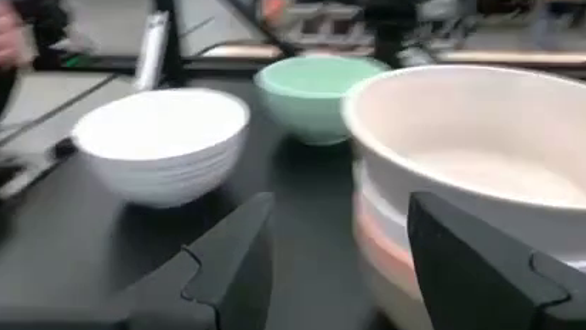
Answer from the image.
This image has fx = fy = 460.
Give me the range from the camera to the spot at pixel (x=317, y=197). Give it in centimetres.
44.3 centimetres

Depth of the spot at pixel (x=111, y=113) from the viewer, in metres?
0.453 metres

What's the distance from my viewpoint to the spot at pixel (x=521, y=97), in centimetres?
30.2 centimetres

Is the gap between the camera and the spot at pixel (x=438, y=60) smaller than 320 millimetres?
no

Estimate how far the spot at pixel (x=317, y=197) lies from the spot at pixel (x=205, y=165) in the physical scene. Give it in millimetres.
116 millimetres

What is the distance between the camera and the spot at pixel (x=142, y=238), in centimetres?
39.8 centimetres

